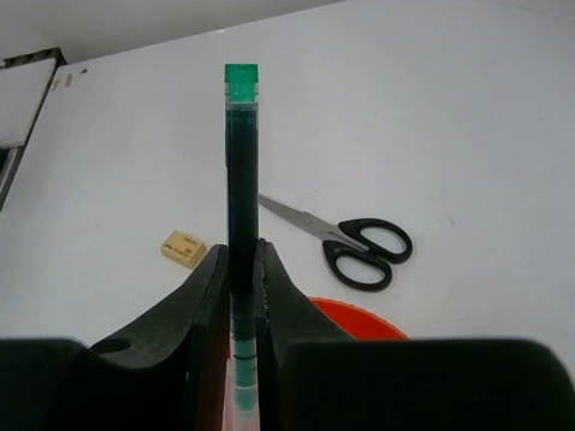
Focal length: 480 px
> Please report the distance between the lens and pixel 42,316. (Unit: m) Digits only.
0.38
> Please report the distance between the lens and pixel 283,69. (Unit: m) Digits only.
0.55
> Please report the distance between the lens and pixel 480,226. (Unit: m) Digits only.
0.37
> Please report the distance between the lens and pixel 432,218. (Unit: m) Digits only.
0.39
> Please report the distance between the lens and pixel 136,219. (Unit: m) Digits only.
0.44
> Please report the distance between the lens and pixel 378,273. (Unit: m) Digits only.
0.36
